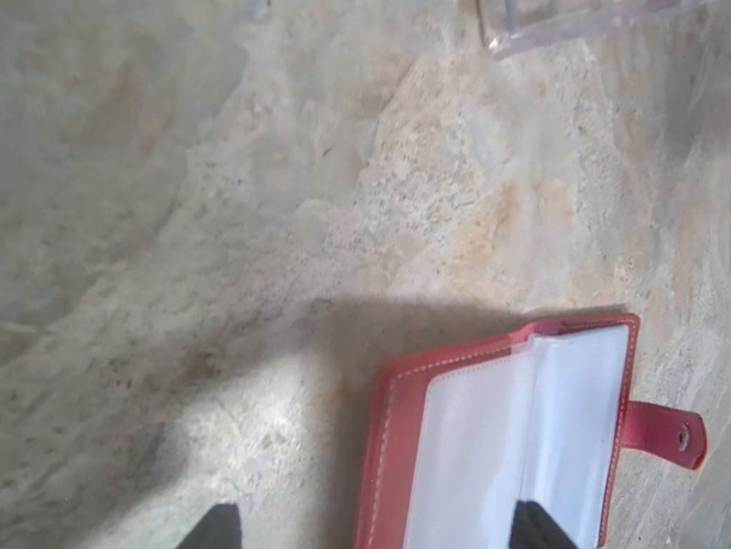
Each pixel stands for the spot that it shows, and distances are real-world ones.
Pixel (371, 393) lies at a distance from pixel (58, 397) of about 7 cm.
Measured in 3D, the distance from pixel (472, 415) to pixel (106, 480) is 10 cm.
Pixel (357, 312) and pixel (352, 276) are 1 cm apart.
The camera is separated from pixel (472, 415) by 15 cm.
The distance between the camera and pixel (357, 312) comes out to 13 cm.
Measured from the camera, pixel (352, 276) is 12 cm away.
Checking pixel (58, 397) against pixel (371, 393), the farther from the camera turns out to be pixel (371, 393).
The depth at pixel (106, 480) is 10 cm.
